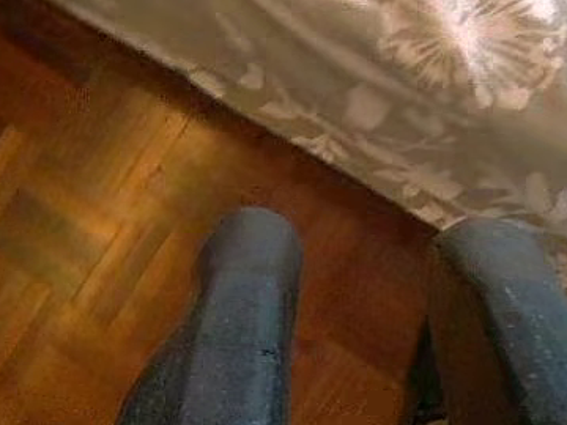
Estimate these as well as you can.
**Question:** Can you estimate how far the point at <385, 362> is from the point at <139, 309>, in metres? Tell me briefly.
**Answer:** The distance of the point at <139, 309> from the point at <385, 362> is about 0.28 metres.

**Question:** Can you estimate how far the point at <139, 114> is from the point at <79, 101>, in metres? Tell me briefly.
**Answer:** The distance of the point at <79, 101> from the point at <139, 114> is about 0.07 metres.

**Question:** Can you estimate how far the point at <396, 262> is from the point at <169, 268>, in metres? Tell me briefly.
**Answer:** The distance of the point at <169, 268> from the point at <396, 262> is about 0.25 metres.

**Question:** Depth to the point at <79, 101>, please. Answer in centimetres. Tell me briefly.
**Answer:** Seen from the camera, the point at <79, 101> lies at a depth of 72 centimetres.

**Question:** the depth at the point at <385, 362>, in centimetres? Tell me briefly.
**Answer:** From where the picture was taken, the point at <385, 362> is about 68 centimetres away.

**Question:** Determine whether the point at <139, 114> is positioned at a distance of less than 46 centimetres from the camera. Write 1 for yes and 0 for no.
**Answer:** 0

